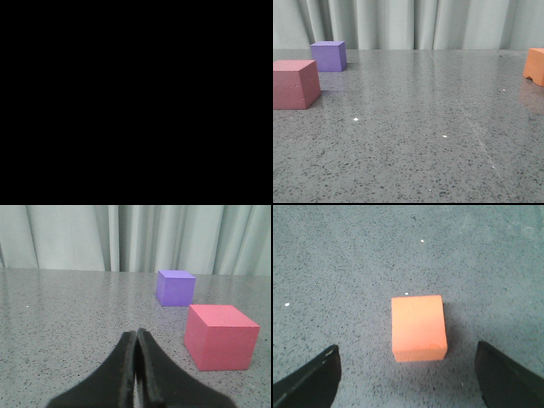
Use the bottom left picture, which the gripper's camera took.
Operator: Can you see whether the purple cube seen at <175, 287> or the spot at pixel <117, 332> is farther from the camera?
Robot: The purple cube seen at <175, 287>
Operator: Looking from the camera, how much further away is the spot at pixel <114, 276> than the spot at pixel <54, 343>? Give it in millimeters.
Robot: 323 millimeters
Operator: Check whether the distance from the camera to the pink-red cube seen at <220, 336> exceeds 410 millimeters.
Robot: No
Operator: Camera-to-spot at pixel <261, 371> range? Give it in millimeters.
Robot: 245 millimeters
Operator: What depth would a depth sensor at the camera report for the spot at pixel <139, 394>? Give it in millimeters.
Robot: 95 millimeters
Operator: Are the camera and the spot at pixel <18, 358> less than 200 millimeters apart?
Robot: No
